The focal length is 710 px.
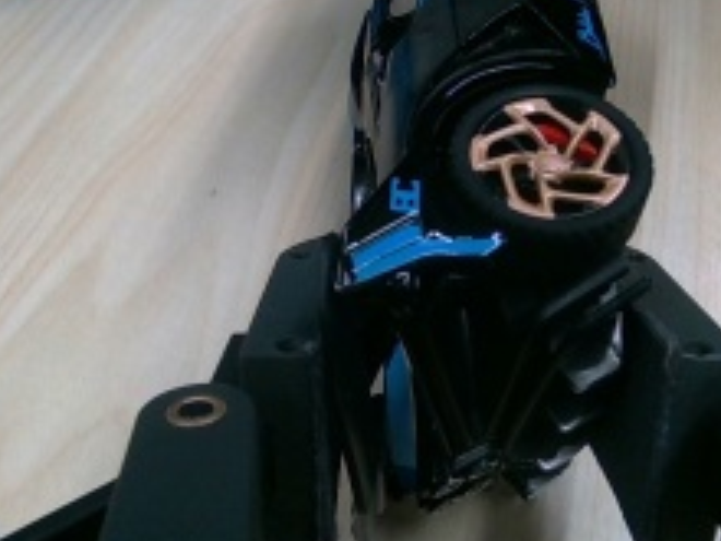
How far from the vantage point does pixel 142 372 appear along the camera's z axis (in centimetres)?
13.7

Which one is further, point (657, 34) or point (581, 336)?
point (657, 34)

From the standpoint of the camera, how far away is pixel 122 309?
14.5cm

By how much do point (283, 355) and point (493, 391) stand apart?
0.081ft

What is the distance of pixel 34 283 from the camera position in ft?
0.494

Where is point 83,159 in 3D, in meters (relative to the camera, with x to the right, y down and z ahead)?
(-0.065, -0.026, 0.170)

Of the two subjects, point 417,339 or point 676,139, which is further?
point 676,139

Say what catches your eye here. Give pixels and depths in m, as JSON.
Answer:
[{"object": "black-and-blue toy car", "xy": [473, 181], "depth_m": 0.075}]

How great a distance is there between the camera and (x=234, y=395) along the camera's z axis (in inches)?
2.85

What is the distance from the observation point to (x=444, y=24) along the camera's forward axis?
3.78 inches

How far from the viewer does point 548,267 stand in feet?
0.245

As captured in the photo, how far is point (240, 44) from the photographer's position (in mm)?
191

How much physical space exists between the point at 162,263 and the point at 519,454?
0.093 m

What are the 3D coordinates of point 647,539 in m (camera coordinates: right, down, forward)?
(0.031, 0.029, 0.075)

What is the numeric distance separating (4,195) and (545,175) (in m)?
0.135

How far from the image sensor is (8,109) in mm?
182

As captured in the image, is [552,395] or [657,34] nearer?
[552,395]
